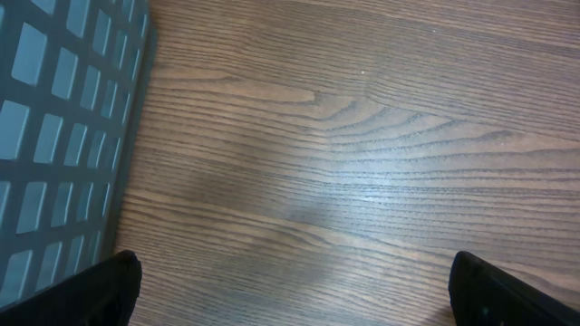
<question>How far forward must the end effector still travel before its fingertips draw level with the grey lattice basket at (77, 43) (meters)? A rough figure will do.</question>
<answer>0.11 meters</answer>
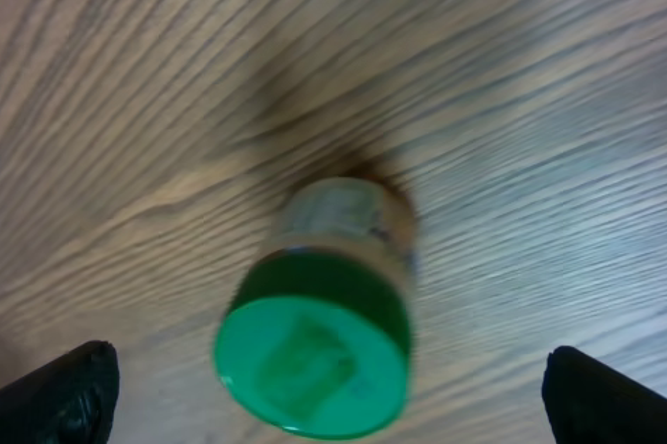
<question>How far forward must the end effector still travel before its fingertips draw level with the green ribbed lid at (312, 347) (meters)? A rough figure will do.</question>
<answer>0.04 meters</answer>
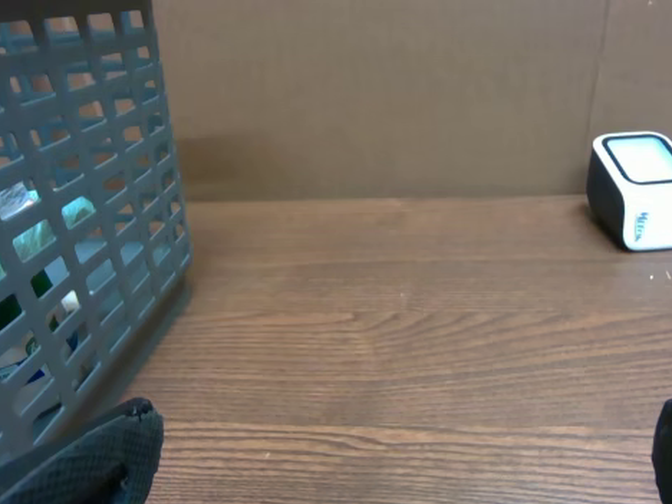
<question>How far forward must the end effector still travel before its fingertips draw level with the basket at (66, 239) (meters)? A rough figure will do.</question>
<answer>0.17 meters</answer>
